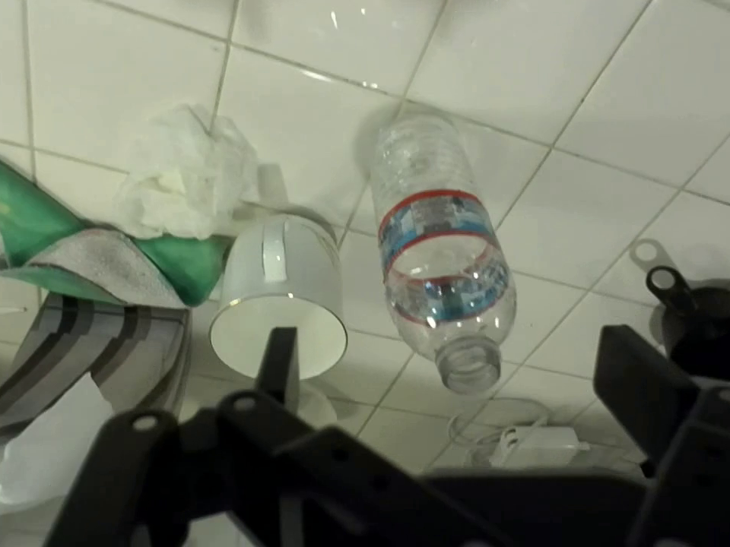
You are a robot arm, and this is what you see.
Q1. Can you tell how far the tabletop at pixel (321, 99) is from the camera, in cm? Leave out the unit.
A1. 35.6

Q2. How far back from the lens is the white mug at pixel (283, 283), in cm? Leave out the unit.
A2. 33.0

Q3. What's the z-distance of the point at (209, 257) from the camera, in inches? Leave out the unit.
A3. 16.7

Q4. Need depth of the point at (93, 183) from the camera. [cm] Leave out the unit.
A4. 39.0

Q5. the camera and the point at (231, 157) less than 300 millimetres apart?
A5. No.

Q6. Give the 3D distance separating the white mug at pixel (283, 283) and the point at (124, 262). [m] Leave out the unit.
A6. 0.157

